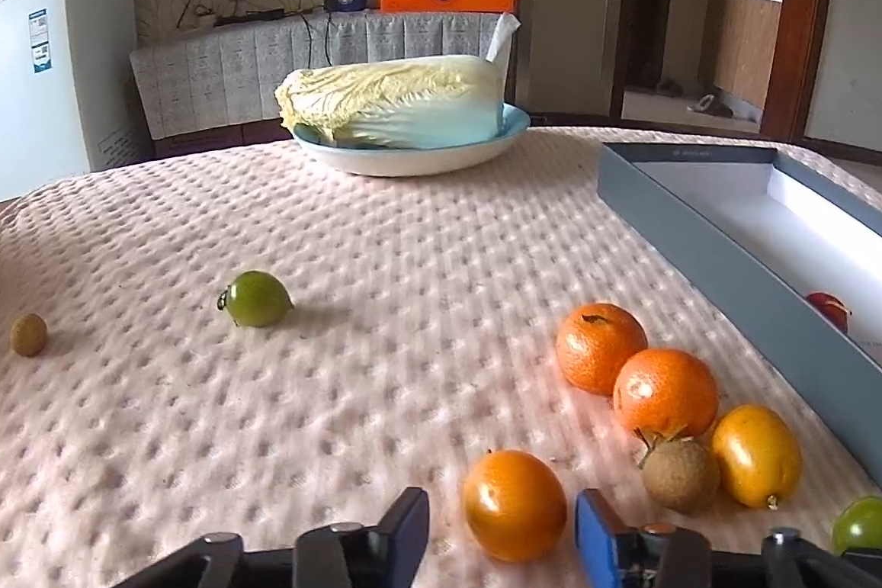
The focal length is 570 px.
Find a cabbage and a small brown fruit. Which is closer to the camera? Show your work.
Cabbage: pixel (426, 102), depth ≈ 41.0 cm
Small brown fruit: pixel (680, 474), depth ≈ 17.7 cm
Comparison: 17.7 < 41.0
Answer: small brown fruit
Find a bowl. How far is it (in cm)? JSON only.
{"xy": [451, 157], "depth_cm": 39.6}
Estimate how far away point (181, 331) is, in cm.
25.6
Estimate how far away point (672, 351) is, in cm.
19.9
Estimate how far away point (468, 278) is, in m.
0.301
